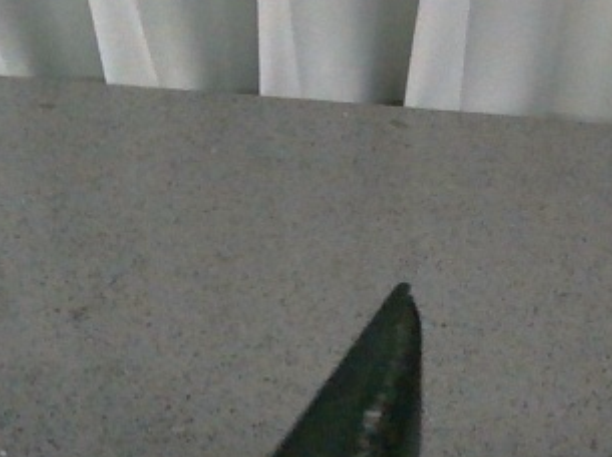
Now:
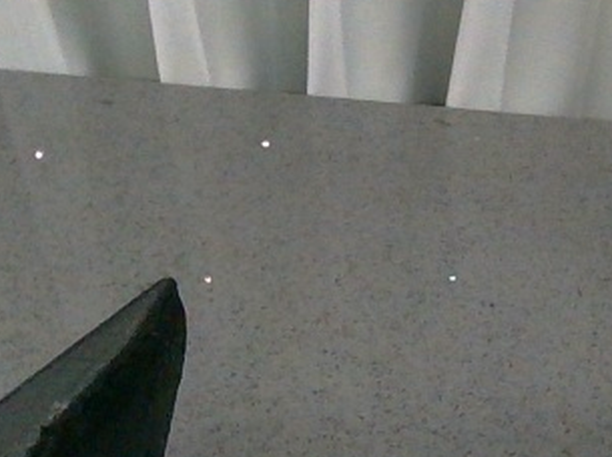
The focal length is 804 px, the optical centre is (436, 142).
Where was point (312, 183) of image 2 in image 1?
[260, 193]
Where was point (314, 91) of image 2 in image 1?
[266, 91]
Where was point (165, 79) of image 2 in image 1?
[110, 79]
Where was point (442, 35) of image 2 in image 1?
[398, 32]
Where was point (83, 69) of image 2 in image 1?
[23, 69]
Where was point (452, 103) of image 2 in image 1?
[410, 102]
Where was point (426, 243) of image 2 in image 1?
[377, 257]
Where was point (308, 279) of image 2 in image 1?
[251, 299]
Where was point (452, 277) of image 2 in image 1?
hidden
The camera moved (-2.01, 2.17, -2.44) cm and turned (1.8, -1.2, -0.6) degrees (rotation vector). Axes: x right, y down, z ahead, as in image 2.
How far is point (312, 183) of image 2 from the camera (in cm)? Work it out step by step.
In image 1: (260, 193)
Lens distortion: small
Without the rotation = (260, 193) rotated by (-1.8, 1.2, 0.6) degrees = (277, 216)
Parallax in x = 277 - 312 = -35 px
Pixels from centre = 277 - 436 = -159 px
Depth = (focal length · move right - pixels from centre · move ahead) / parallax = (804 · (-2.01) - (-159) · (-2.44)) / (-35) = (-1616.04 - 387.96) / (-35) = -2004 / (-35) = 57.3 cm
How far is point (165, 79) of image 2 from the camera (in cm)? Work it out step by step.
In image 1: (110, 79)
Lens distortion: small
Without the rotation = (110, 79) rotated by (-1.8, 1.2, 0.6) degrees = (131, 101)
Parallax in x = 131 - 165 = -34 px
Pixels from centre = 131 - 436 = -305 px
Depth = (focal length · move right - pixels from centre · move ahead) / parallax = (804 · (-2.01) - (-305) · (-2.44)) / (-34) = (-1616.04 - 744.2) / (-34) = -2360.24 / (-34) = 69.4 cm
